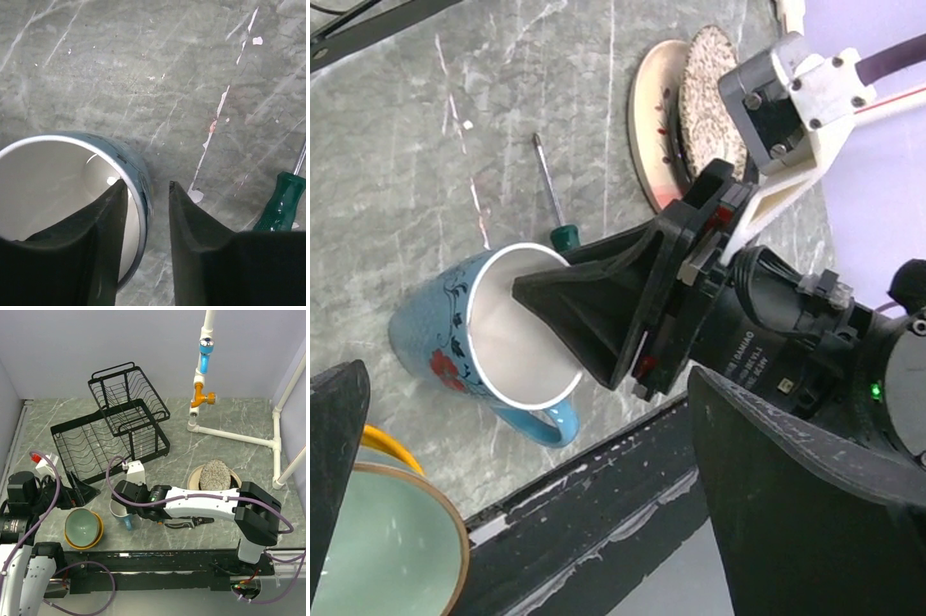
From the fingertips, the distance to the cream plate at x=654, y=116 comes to 42.9 cm.
